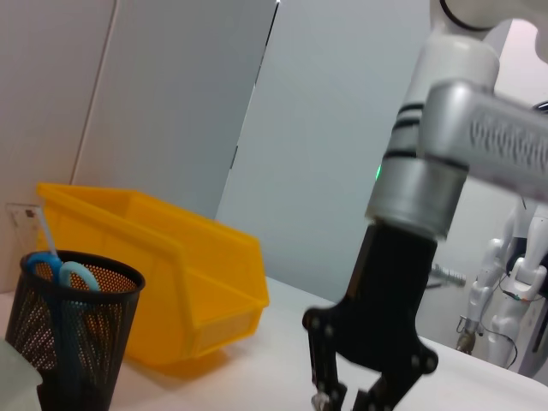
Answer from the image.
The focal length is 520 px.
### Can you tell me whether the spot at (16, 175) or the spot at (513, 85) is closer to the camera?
the spot at (16, 175)

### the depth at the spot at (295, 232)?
about 37.4 inches

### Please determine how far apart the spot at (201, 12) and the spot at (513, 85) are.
about 85.6 inches

